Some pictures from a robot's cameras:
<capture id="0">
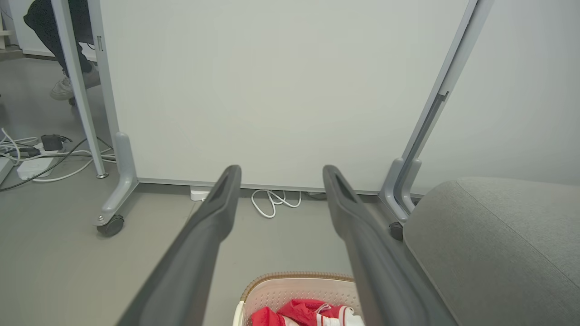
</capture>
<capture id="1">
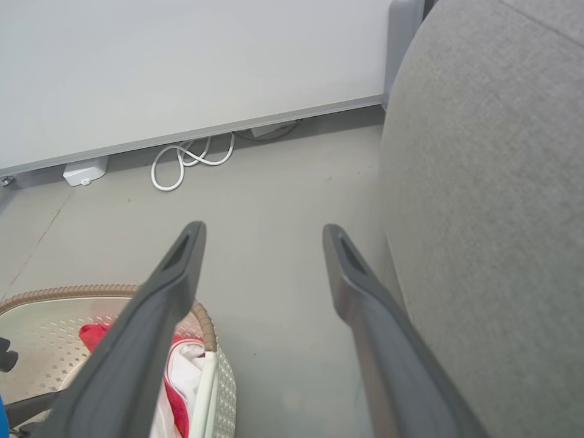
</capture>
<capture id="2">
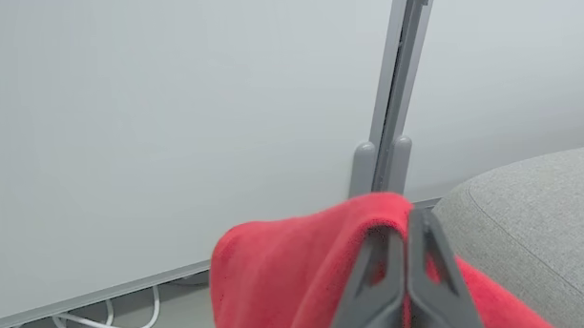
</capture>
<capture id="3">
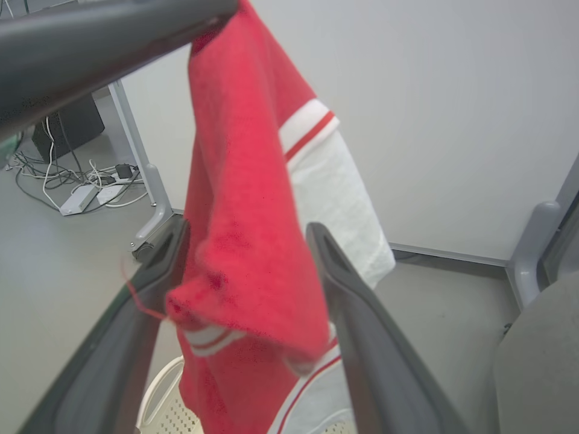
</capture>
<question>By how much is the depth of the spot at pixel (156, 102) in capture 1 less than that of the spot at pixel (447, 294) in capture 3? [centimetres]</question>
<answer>18.8 cm</answer>
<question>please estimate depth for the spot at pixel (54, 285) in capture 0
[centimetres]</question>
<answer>47.8 cm</answer>
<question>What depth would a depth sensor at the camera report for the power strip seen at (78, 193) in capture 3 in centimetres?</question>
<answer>116.1 cm</answer>
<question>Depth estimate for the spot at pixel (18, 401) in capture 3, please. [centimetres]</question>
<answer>53.6 cm</answer>
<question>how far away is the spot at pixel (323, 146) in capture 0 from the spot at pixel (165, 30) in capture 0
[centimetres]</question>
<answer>56.7 cm</answer>
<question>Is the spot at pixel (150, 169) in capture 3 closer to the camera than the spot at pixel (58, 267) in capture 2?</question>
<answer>No</answer>
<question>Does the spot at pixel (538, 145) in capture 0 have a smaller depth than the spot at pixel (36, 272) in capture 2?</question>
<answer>No</answer>
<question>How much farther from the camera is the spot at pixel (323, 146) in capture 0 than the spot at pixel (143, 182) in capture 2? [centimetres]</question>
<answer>11.4 cm</answer>
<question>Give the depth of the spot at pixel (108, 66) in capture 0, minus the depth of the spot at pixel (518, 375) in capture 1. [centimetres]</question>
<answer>44.9 cm</answer>
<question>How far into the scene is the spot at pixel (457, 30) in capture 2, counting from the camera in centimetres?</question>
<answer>74.4 cm</answer>
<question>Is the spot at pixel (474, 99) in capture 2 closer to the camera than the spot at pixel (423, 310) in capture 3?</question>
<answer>No</answer>
